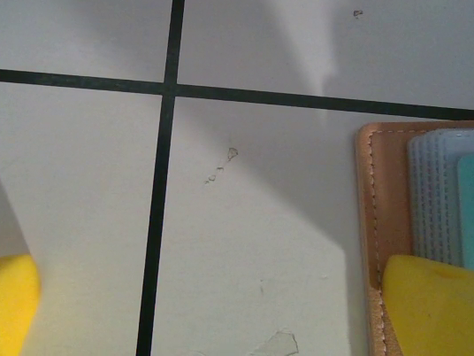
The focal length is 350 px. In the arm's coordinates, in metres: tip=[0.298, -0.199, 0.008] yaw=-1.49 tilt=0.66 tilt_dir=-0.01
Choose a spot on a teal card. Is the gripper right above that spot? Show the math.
Teal card: at (472, 166)
Where the gripper would land: (208, 271)
Gap right in the picture: about 0.070 m
Gap up in the picture: about 0.028 m
Picture right, in the arm's axes = (cos(yaw), sin(yaw)) = (cos(-1.49), sin(-1.49)) = (0.081, -0.997)
Picture up, in the arm's axes = (-sin(yaw), cos(yaw)) = (0.997, 0.081)
Move = gap right * picture right + gap up * picture up = 0.070 * (0.081, -0.997) + 0.028 * (0.997, 0.081) = (0.034, -0.068) m
Goal = tip + move = (0.298, -0.199) + (0.034, -0.068) = (0.332, -0.267) m
Length of the move = sqrt(0.034^2 + (-0.068)^2) = 0.076 m
Lined up (within 0.02 m)? 0.076 >= 0.02, so no
